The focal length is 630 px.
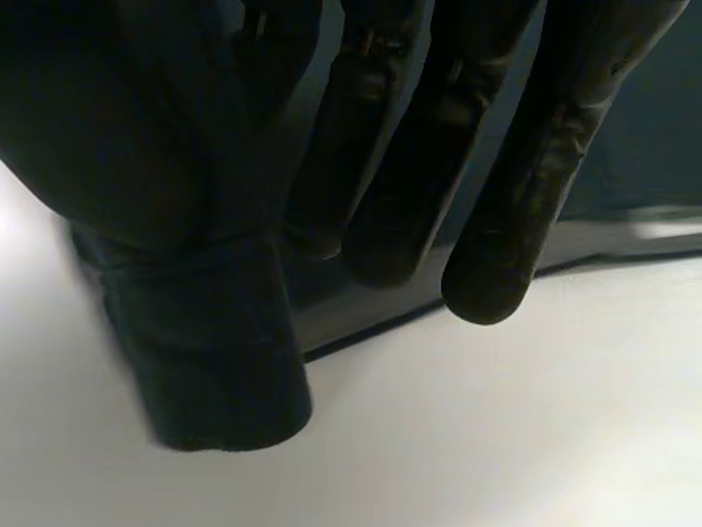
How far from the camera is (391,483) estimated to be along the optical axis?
0.872ft

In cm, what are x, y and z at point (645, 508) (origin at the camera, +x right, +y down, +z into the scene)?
(13.4, 11.2, 28.9)

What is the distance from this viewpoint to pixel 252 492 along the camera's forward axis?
253 millimetres

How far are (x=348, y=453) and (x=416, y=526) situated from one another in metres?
0.04

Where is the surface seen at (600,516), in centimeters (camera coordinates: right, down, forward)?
(11.2, 11.4, 28.4)

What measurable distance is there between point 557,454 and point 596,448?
0.065ft

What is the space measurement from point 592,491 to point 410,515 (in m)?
0.09

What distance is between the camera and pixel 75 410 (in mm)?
245

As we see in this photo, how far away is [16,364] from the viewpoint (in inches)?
9.62

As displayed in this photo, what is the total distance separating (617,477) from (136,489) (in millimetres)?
214

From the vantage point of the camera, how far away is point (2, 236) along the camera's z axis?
0.25 meters

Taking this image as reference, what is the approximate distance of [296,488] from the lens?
257mm

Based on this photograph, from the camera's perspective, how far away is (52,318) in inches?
9.90

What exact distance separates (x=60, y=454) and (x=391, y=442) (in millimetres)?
139

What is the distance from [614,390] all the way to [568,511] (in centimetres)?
6.0

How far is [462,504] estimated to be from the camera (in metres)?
0.27

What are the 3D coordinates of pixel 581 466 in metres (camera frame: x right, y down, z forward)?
(0.104, 0.092, 0.287)

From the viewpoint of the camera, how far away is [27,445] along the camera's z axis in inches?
9.39
